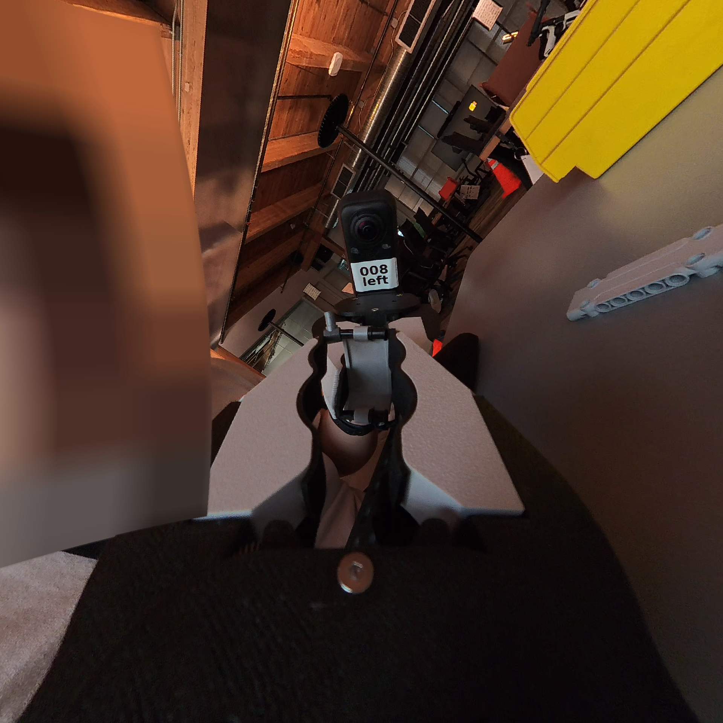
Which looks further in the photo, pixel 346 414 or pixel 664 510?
pixel 346 414

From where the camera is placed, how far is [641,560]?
0.089 metres

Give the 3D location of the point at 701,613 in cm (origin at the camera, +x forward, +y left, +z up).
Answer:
(7.3, -8.2, -6.1)

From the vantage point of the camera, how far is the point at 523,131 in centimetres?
27.6

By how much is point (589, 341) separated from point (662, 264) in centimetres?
4.4

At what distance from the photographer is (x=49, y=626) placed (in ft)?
0.597

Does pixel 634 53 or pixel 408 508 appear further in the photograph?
pixel 634 53

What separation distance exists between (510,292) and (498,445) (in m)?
0.263

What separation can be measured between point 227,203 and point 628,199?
148.11 inches

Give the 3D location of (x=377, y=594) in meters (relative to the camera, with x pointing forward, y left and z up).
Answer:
(0.048, -0.002, -0.037)

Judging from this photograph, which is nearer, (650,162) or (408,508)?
(408,508)

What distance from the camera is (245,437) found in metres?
0.080

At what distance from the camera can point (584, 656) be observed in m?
0.041

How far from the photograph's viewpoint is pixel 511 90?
6.877 ft

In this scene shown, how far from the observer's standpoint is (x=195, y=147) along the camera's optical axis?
9.424ft

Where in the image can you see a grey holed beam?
(645,281)

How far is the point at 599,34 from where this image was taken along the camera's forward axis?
0.729 ft
